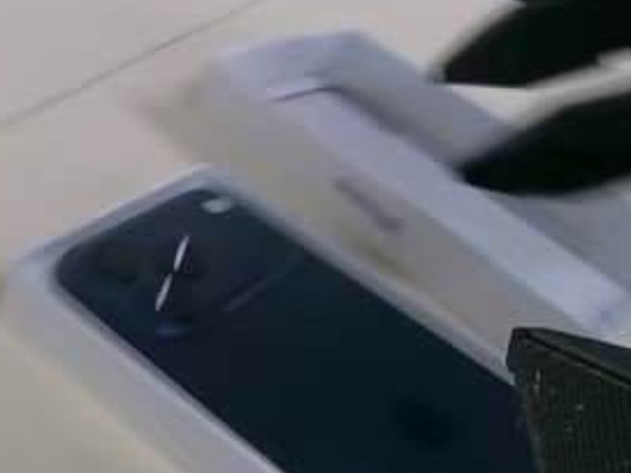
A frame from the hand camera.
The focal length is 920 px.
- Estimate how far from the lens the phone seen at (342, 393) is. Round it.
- Roughly 0.25 metres.
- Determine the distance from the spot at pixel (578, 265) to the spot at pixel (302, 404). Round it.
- Roughly 0.17 metres.
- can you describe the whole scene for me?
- a dark phone sits in an open white box on a pale surface, with the other half of the box lying open behind it. black gripper fingers reach in from the right side. the picture is quite blurry.
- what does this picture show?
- a blurry close-up of a dark phone in an open white box, with black gripper fingers at the right edge.
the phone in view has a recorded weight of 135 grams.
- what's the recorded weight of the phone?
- 135 grams
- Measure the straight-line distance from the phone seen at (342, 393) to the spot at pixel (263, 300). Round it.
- Roughly 0.04 metres.
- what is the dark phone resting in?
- an open white box
